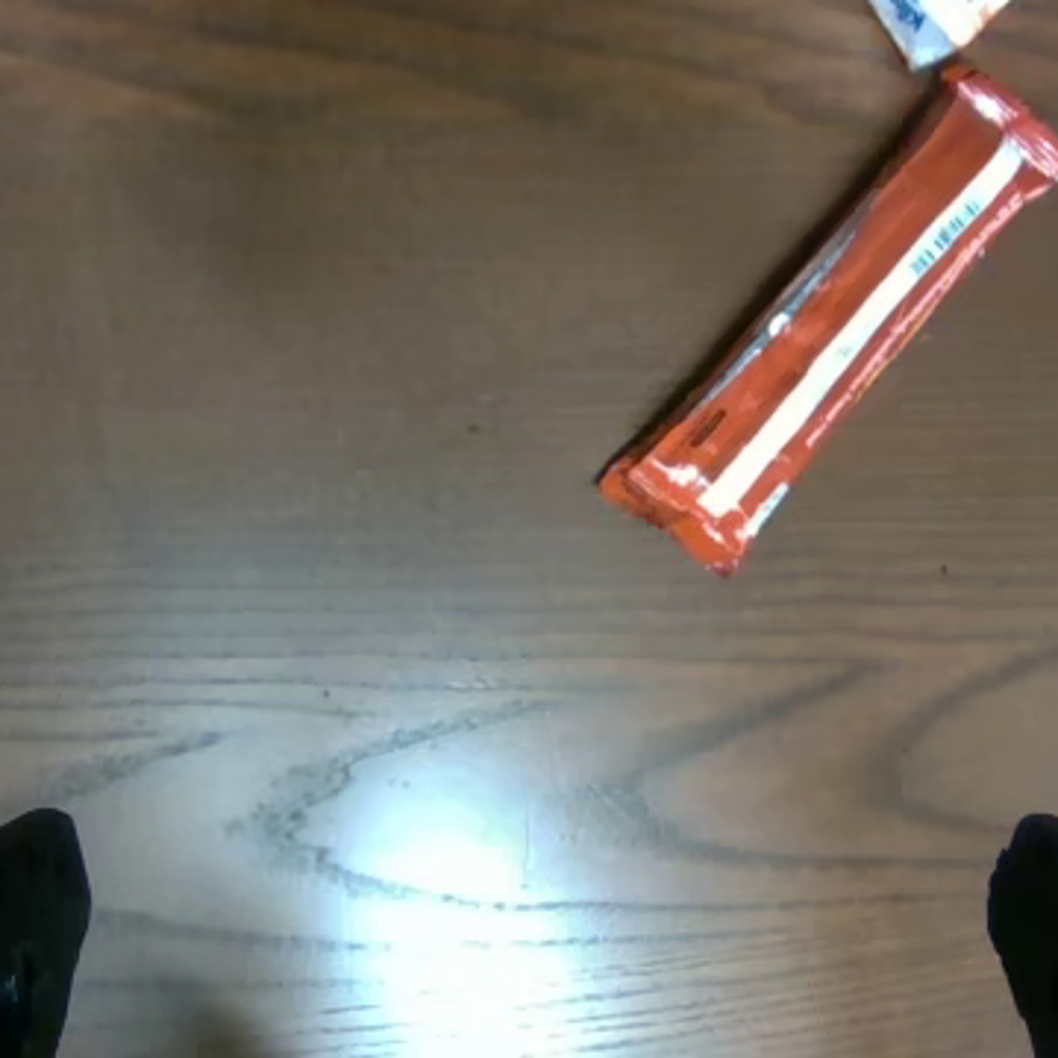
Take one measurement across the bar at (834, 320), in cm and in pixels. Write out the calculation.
Actual size ≈ 17.4 cm
Opposite edges: (659, 527), (1018, 104)
Apparent size = √((1018 - 659)² + (527 - 104)²) = 555 px
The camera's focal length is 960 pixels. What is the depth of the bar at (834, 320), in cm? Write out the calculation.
Distance from the camera = focal length · actual size / apparent size = 960 · 17.4 / 555 = 30.1 cm
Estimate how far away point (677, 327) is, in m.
0.304
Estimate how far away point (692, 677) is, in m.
0.321
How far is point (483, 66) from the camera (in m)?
0.282
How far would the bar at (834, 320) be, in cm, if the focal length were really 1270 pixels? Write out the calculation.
Distance from the camera = focal length · actual size / apparent size = 1270 · 17.4 / 555 = 39.8 cm
